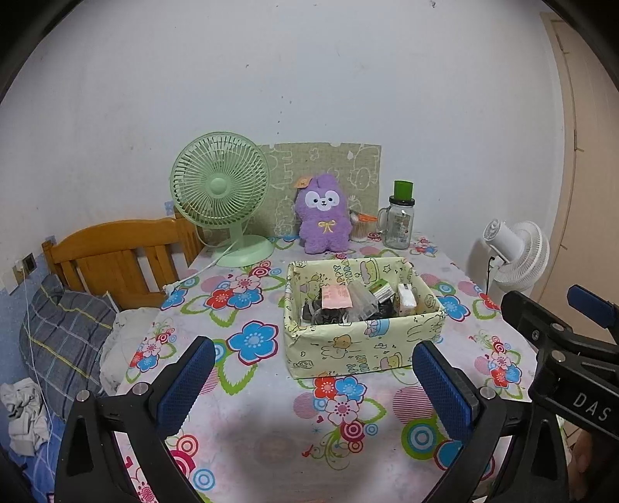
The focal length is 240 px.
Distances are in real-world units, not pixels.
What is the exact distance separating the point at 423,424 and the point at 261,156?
0.537 meters

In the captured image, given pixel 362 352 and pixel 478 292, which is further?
pixel 478 292

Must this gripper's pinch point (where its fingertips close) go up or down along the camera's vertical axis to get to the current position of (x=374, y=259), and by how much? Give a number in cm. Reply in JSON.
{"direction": "up", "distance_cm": 5.2}

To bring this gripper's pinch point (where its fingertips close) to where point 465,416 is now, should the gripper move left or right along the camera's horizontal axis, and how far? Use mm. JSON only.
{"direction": "right", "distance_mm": 51}

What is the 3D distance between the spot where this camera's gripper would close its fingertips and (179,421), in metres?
0.084

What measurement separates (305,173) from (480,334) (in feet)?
1.971

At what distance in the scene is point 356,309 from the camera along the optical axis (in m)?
0.298

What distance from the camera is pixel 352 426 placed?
0.233 metres

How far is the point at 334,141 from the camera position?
61.3 centimetres

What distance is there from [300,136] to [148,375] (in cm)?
66.5

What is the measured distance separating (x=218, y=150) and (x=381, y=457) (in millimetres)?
561

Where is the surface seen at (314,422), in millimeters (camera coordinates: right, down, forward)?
(3, 180, 241)

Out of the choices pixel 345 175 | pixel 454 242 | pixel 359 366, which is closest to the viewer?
pixel 359 366

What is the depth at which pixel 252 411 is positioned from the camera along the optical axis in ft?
0.830

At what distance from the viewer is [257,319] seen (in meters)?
0.405

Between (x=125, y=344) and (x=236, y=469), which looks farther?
(x=125, y=344)

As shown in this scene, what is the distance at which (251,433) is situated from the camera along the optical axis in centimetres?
22.5

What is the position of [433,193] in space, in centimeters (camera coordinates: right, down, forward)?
(40.9, -26.1, 70.2)

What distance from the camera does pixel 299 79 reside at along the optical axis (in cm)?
50.8

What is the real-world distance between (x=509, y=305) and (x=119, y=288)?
3.605 feet

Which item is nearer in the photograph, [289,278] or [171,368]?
[171,368]

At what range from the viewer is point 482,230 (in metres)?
0.780

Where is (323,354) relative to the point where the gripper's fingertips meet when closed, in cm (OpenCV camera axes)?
(1.4, 6.2, 13.5)

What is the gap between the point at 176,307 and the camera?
431mm

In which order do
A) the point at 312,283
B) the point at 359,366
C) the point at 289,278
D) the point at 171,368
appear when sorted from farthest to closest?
the point at 312,283
the point at 289,278
the point at 359,366
the point at 171,368

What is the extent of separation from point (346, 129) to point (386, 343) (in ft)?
1.945

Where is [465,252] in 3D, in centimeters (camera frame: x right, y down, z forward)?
(62.5, -7.3, 82.5)
